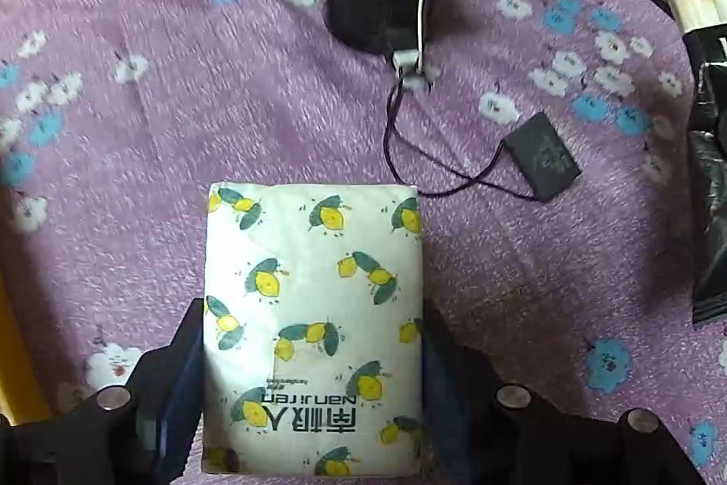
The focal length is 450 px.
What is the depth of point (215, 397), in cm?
9.4
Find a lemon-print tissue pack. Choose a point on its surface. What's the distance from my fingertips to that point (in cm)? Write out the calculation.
Where the fingertips would meet: at (312, 308), depth ≈ 13.1 cm
Lemon-print tissue pack: at (313, 272), depth ≈ 10.4 cm
Ahead = object depth − fingertip depth = 10.4 − 13.1 = -2.7 cm
Right of the fingertips ≈ 0.0 cm
Down from the fingertips ≈ -1.6 cm
Straight-line distance = √(ahead² + right² + down²) = √((-2.7)² + 0.0² + (-1.6)²) = 3.1 cm
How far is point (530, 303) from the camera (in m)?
0.165
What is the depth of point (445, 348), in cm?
9.4
